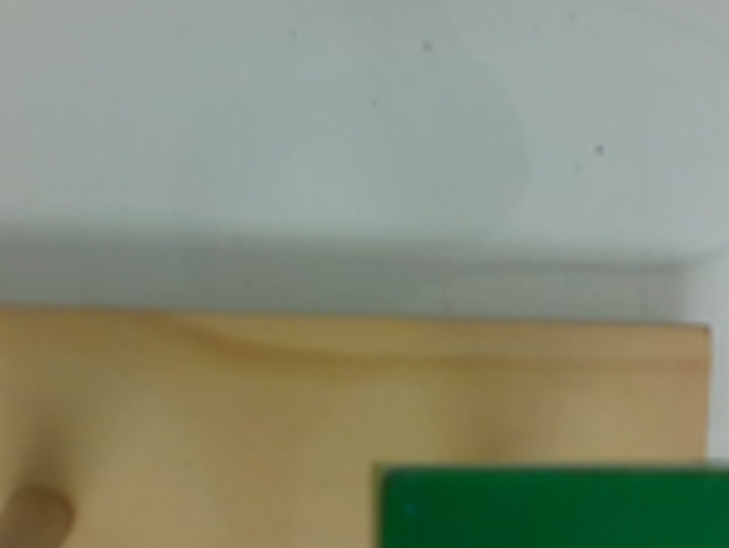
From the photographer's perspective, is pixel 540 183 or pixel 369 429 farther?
pixel 540 183

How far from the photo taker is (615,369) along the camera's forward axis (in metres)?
0.32

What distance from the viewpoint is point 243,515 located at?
31.4cm

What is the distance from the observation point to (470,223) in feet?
1.10

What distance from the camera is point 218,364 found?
12.35 inches

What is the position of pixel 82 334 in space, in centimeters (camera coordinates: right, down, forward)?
(-5.7, 1.2, 31.2)

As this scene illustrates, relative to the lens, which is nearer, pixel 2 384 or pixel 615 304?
pixel 2 384

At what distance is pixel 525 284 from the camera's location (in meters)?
0.34

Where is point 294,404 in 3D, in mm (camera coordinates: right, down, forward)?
(-14, 27, 314)

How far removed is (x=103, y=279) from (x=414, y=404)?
7.3 cm

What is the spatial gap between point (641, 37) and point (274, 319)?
102 mm

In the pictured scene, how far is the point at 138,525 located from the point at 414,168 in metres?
0.10

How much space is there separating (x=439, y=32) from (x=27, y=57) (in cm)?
8.8

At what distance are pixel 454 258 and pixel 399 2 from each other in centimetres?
5.6

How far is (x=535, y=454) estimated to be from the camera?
0.32 m

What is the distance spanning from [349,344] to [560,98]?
2.89 inches

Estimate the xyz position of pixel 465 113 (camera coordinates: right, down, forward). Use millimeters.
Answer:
(22, -35, 337)

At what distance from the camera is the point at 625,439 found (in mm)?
317

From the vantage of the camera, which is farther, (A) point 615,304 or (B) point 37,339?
(A) point 615,304

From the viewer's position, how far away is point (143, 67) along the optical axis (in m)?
0.33

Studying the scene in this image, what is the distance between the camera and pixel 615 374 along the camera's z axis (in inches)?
12.47
